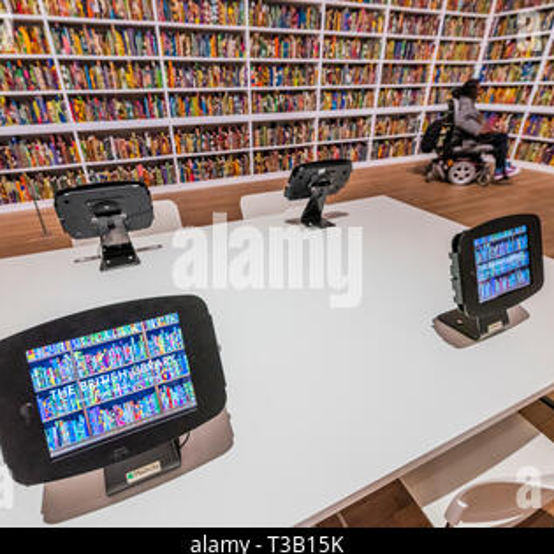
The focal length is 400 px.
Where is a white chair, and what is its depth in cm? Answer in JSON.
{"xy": [157, 225], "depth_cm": 130.6}
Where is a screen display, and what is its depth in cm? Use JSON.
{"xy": [111, 382], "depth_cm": 52.5}
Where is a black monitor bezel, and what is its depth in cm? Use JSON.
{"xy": [116, 447], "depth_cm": 51.8}
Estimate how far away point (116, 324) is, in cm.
50.9
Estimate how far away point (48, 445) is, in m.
0.497
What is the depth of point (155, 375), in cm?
53.9
